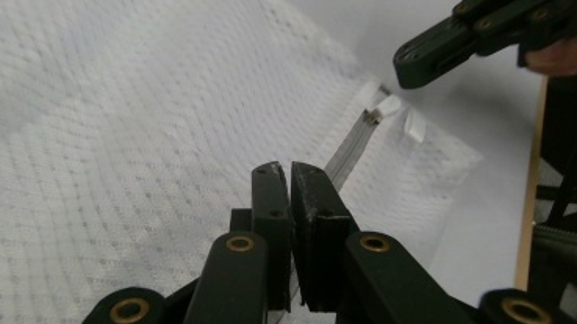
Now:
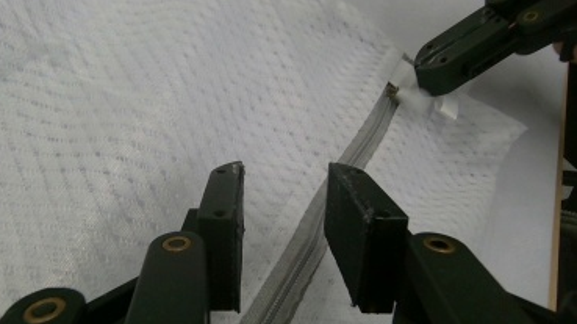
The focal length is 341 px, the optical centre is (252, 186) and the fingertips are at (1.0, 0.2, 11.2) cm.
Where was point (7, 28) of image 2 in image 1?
[49, 72]
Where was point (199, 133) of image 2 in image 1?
[207, 153]
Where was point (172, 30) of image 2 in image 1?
[183, 66]
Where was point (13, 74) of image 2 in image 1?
[53, 109]
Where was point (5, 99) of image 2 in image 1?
[47, 129]
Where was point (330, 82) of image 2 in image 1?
[312, 109]
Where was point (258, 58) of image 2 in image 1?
[257, 90]
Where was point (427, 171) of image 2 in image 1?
[397, 189]
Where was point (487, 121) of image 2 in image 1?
[450, 149]
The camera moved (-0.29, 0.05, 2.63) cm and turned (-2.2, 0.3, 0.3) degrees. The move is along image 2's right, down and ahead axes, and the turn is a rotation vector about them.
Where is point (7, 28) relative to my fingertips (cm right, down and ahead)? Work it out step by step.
Same point in image 1: (49, 72)
Lens distortion: small
Corrected for the turn = (49, 72) rotated by (2.2, -0.3, -0.3) degrees = (43, 58)
Shift in x = 43 - 7 = 36 px
Pixels from centre = 43 - 252 = -209 px
Depth = (focal length × move right - pixels from centre × move ahead) / shift = (341 × (-0.29) - (-209) × 2.63) / 36 = (-98.89 - (-549.67)) / 36 = 450.78 / 36 = 12.5 cm
Right of the camera ≈ -9.1 cm
Down from the camera ≈ -5.9 cm
From the fingertips = (right, down, depth) - fingertips = (-9.1, -5.9, 12.5) - (1.0, 0.2, 11.2) = (-10.1, -6.1, 1.3) cm
Would closing now pinch that exact spot? no
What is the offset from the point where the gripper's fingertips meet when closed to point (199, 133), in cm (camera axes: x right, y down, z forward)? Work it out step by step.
Same point in image 1: (207, 153)
Lens distortion: small
Corrected for the turn = (207, 153) rotated by (2.2, -0.3, -0.3) degrees = (205, 140)
Shift in y = 140 - 133 = 7 px, too small to triangulate
Depth ≈ 14.1 cm
Right of the camera = (x - centre x) × depth / focal length = (199 - 252) × 14.1 / 341 = -2.2 cm
Down from the camera = (y - centre y) × depth / focal length = (133 - 186) × 14.1 / 341 = -2.2 cm
From the fingertips = (right, down, depth) - fingertips = (-2.2, -2.2, 14.1) - (1.0, 0.2, 11.2) = (-3.2, -2.4, 2.9) cm
Would closing now pinch that exact spot? no
